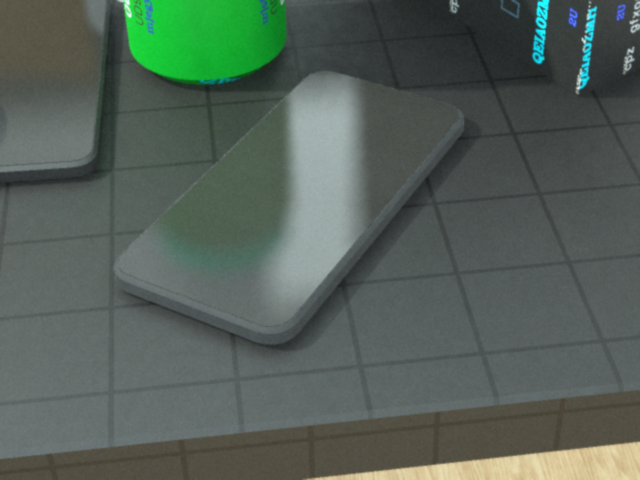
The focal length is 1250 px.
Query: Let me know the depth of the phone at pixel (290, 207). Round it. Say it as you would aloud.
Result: Forty-seven centimetres
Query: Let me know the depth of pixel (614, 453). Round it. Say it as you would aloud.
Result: One hundred thirty-five centimetres
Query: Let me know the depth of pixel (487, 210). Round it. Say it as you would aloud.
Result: Forty-eight centimetres
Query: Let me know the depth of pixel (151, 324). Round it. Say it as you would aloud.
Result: Forty-three centimetres
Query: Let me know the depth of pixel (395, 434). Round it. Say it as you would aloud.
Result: Forty-one centimetres
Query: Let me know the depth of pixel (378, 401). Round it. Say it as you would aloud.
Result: Forty centimetres
